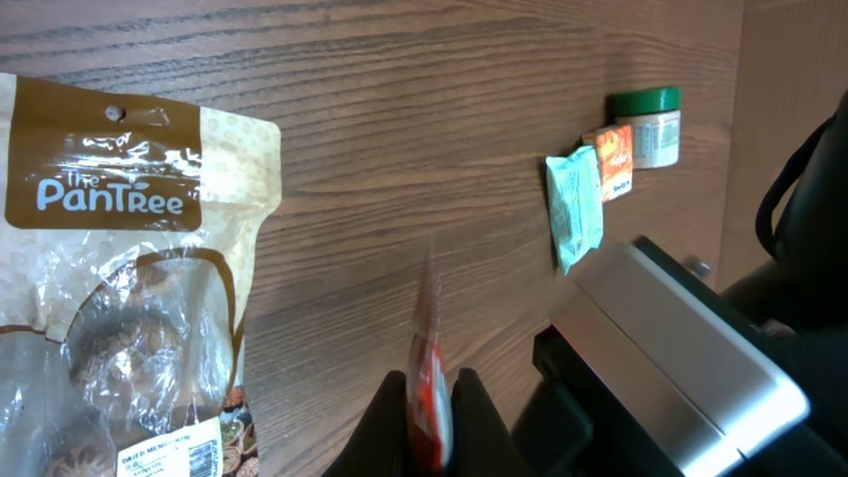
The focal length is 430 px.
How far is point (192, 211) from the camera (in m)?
0.21
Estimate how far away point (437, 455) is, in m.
0.06
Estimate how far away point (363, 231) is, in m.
0.30
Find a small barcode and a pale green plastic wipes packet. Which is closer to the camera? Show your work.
Small barcode: pixel (202, 452), depth ≈ 22.4 cm
Pale green plastic wipes packet: pixel (573, 171), depth ≈ 42.3 cm
Compare the depths: 22.4 < 42.3
Answer: small barcode
